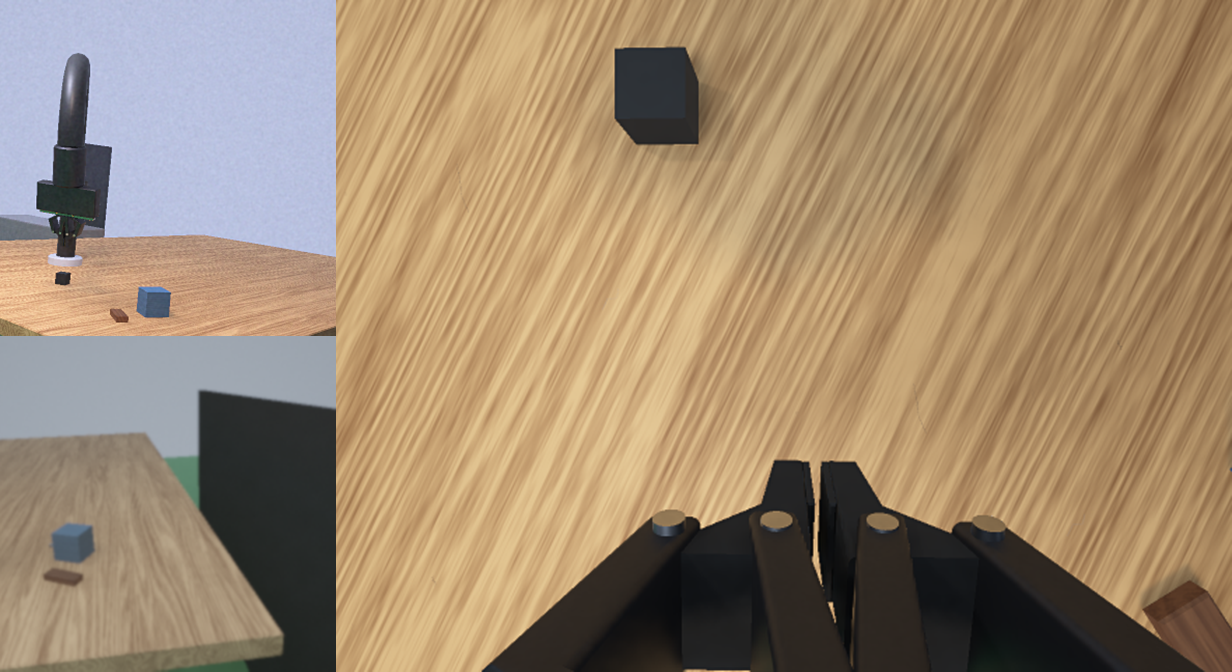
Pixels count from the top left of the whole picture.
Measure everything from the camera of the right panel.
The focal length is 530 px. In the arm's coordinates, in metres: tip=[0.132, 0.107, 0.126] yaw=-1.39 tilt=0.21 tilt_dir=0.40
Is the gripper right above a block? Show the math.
Block: at (657, 96)
Spot straight below the gripper: (805, 422)
Offset right in the image ≈ -0.055 m
Offset up in the image ≈ 0.116 m
Image right, in the arm's axes = (cos(yaw), sin(yaw)) = (cos(-1.39), sin(-1.39)) = (0.180, -0.984)
Image up, in the arm's axes = (-sin(yaw), cos(yaw)) = (0.984, 0.180)
Move = offset right × image right + offset up × image up = -0.055 × (0.180, -0.984) + 0.116 × (0.984, 0.180) = (0.104, 0.075) m
Goal = tip + move = (0.132, 0.107) + (0.104, 0.075) = (0.236, 0.182) m
Length of the move = √(0.104² + 0.075²) = 0.128 m
Lined up (within 0.02 m)? 0.128 ≥ 0.02, so no
